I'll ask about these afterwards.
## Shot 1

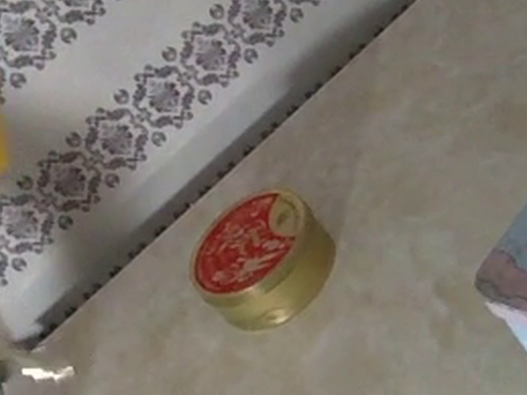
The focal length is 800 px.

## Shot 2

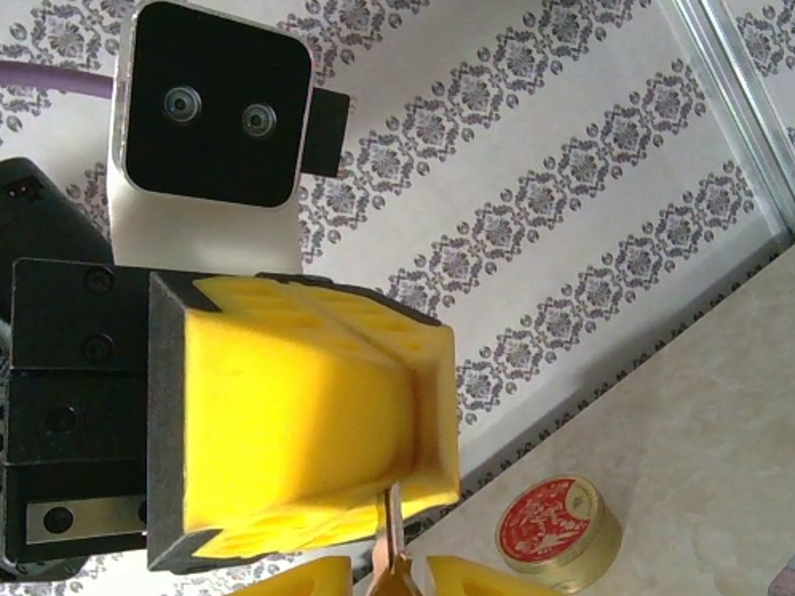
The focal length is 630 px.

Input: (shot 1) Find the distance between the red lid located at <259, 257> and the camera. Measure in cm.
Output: about 54.0 cm
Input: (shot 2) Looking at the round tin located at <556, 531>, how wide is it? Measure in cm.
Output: about 9.1 cm
